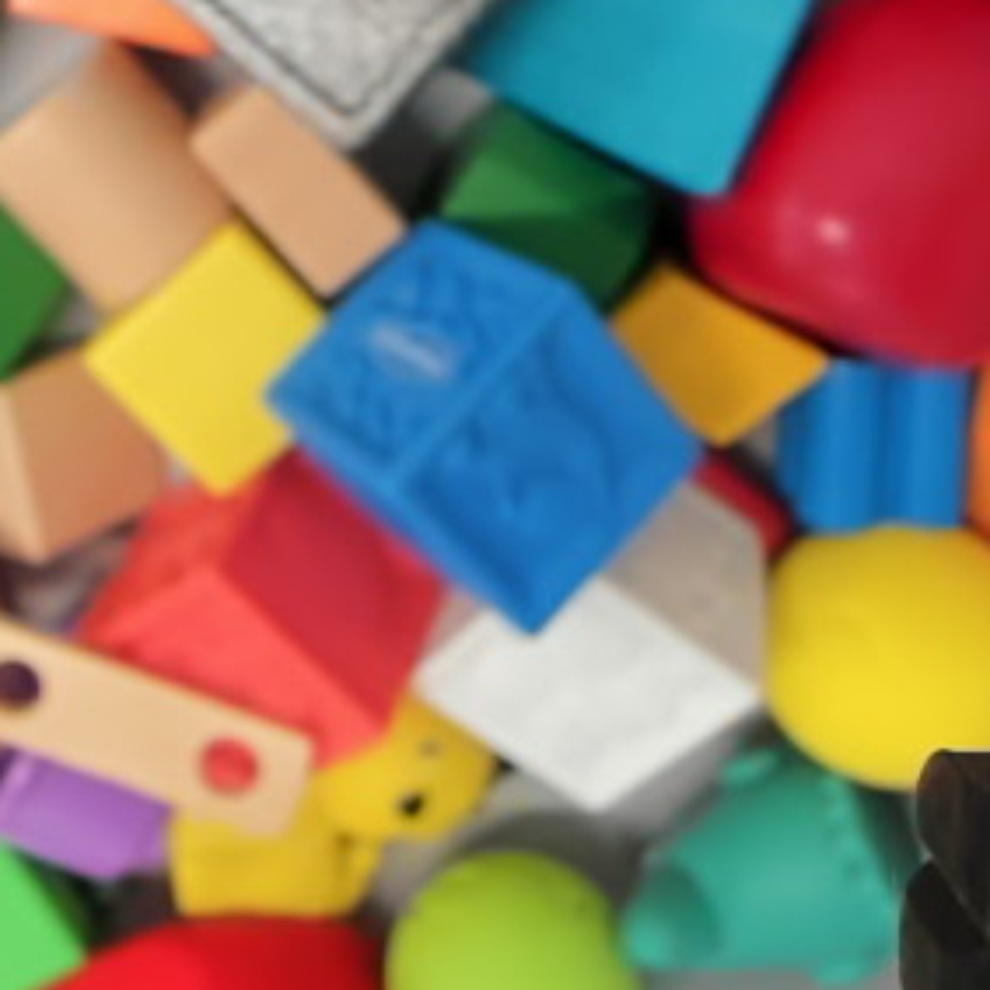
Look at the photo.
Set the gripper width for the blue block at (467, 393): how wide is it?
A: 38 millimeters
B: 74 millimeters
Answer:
B
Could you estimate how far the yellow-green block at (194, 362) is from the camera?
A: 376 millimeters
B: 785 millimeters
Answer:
A
